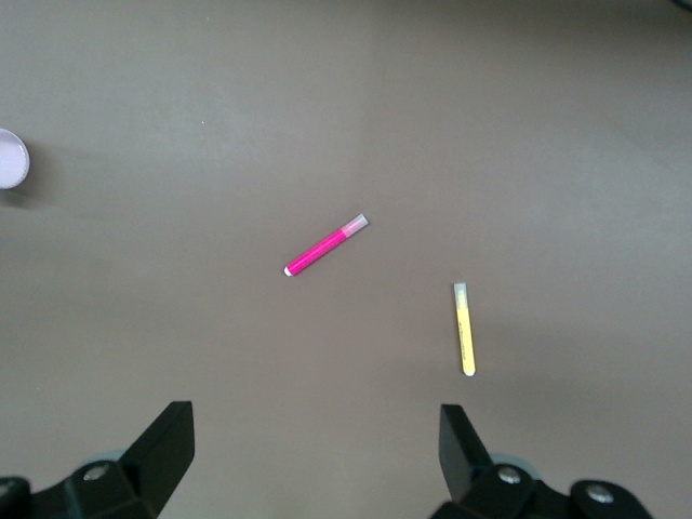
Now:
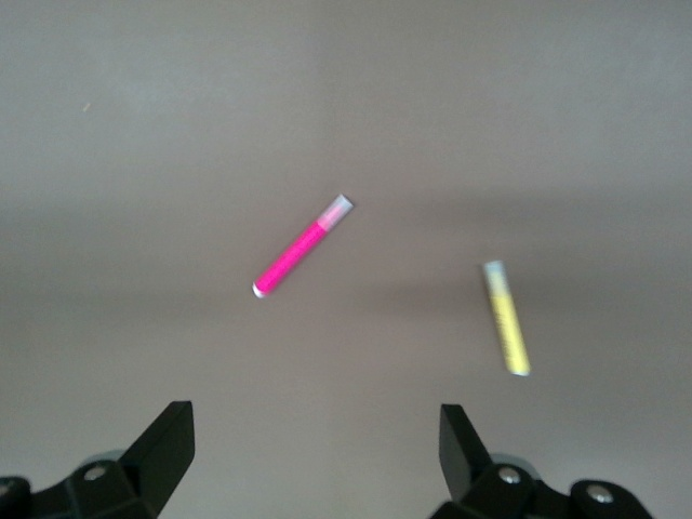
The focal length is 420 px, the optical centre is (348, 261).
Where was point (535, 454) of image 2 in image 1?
hidden
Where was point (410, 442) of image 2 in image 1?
[377, 419]
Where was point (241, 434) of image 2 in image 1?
[246, 386]
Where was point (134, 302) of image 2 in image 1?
[194, 264]
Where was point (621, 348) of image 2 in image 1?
[549, 369]
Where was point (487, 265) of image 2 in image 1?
[456, 285]
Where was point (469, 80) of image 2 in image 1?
[461, 154]
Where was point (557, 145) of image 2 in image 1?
[515, 208]
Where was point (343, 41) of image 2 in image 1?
[382, 114]
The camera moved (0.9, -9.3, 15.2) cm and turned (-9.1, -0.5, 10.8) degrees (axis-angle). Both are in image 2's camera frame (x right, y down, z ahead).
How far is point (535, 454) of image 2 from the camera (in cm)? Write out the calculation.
Same point in image 1: hidden, so can't triangulate
Depth ≈ 49.8 cm
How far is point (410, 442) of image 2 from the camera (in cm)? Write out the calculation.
Same point in image 1: (377, 419)
Lens distortion: small
Without the rotation = (377, 419) rotated by (9.1, 0.5, -10.8) degrees = (401, 339)
Parallax in y = 339 - 442 = -103 px
Pixels from centre = 339 - 261 = 78 px
Depth = (focal length * move down - pixels from centre * move ahead) / parallax = (420 * (-9.3) - 78 * 15.2) / (-103) = (-3906 - 1185.6) / (-103) = -5091.6 / (-103) = 49.4 cm
